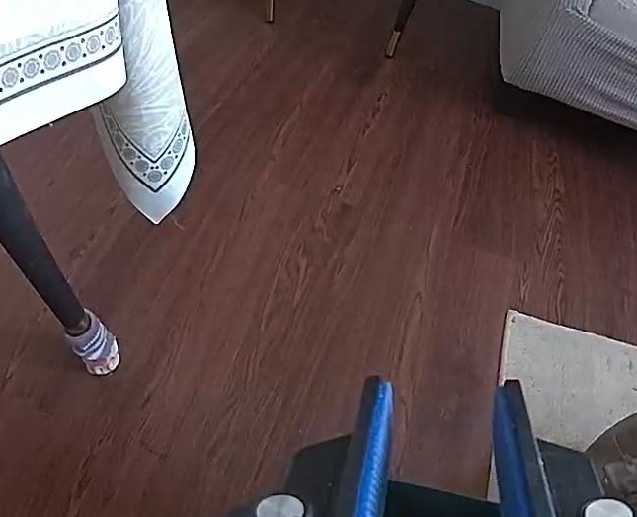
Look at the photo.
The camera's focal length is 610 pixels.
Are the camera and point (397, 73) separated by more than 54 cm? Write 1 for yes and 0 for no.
1
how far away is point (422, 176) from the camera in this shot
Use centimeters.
Somewhere near 103.5 cm.
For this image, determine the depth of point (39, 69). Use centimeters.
31.1 cm.
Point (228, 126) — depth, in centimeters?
About 105.6 cm.
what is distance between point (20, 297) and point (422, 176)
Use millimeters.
My estimate is 681 mm.
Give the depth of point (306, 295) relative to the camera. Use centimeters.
Point (306, 295) sits about 83.6 cm away.
